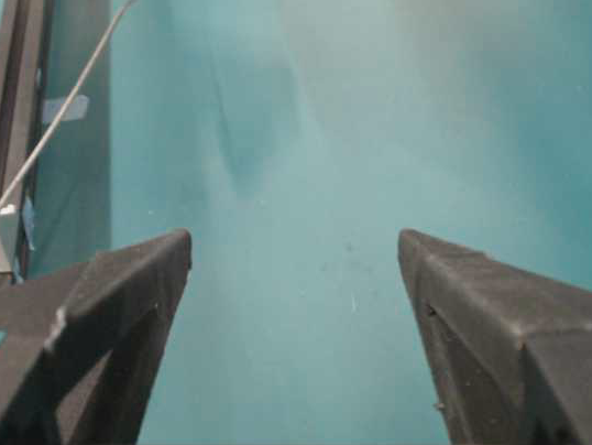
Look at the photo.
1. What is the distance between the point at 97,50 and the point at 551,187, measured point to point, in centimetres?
24.7 cm
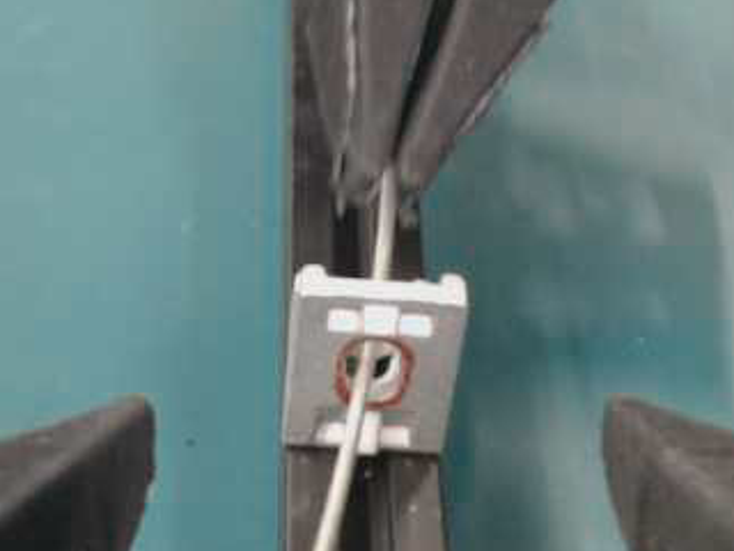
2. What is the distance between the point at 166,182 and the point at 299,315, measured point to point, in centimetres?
11.3 cm
